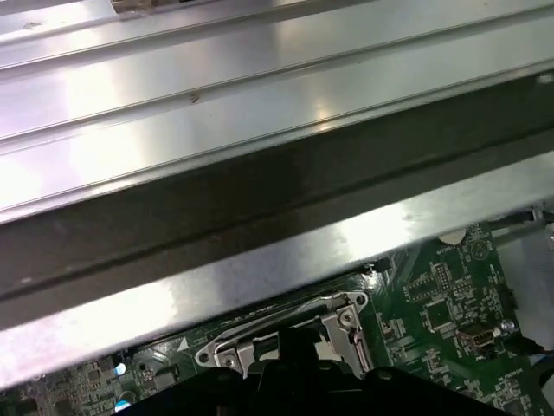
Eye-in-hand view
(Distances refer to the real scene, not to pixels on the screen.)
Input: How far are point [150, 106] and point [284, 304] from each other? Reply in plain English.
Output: From point [150, 106] to point [284, 304] it is 14.5 cm.
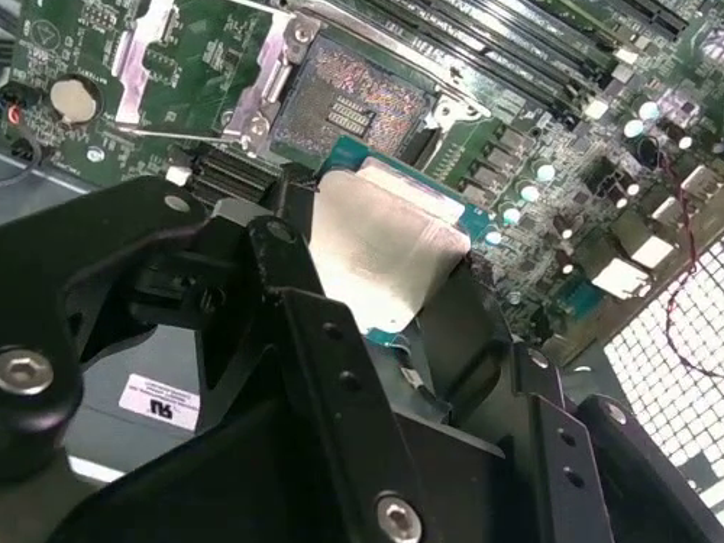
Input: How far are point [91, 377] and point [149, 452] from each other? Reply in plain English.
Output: From point [91, 377] to point [149, 452] it is 3.6 cm.
